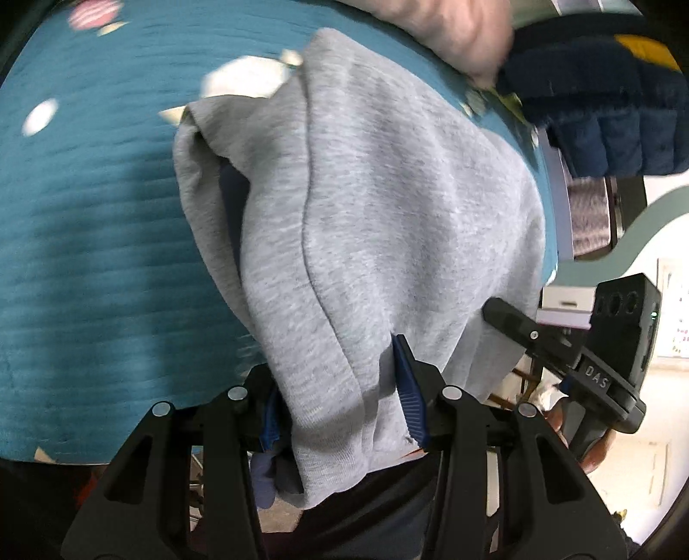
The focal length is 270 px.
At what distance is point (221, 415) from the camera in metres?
0.065

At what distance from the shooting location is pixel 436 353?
138 mm

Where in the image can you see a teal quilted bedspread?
(99, 241)

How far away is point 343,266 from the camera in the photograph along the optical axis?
8.7cm

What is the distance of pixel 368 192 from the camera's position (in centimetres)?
9.2

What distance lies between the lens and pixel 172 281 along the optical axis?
0.208 meters

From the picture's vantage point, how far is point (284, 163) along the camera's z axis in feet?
0.235

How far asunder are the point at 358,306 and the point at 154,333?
216mm

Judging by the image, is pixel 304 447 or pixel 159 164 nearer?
pixel 304 447

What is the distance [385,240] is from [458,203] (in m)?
0.043

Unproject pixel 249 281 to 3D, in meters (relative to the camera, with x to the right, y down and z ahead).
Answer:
(-0.027, 0.001, 0.072)

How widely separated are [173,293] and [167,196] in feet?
0.299

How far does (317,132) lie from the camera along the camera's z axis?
0.073 m

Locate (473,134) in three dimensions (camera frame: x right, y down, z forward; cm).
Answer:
(6.7, -7.4, 11.0)

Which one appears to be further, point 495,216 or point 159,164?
point 159,164

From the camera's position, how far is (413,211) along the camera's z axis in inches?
4.02

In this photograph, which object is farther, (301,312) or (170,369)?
(170,369)

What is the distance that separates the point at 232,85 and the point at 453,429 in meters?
0.329

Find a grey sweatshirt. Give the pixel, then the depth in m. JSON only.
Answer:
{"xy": [379, 207], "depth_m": 0.096}
